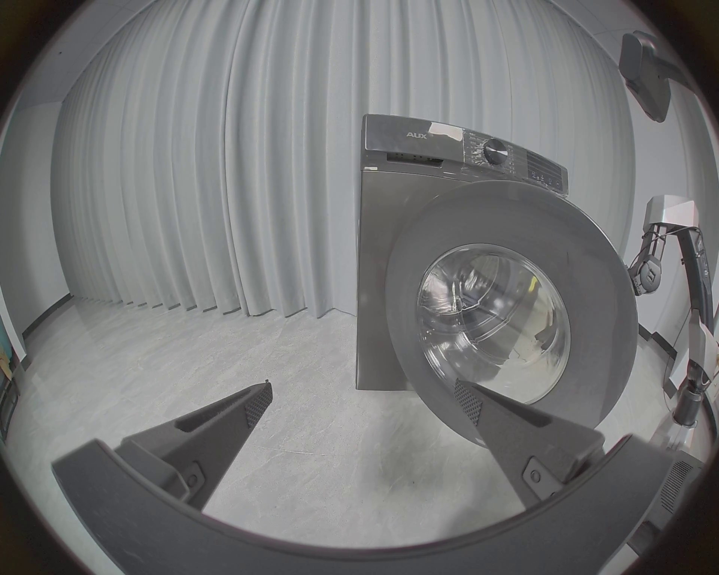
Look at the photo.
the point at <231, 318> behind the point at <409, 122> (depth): 75.9 cm
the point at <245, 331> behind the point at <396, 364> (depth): 37.0 cm
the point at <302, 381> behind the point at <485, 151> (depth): 39.7 cm
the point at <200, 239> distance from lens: 90.9 cm
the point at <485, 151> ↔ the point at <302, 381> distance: 93.4 cm
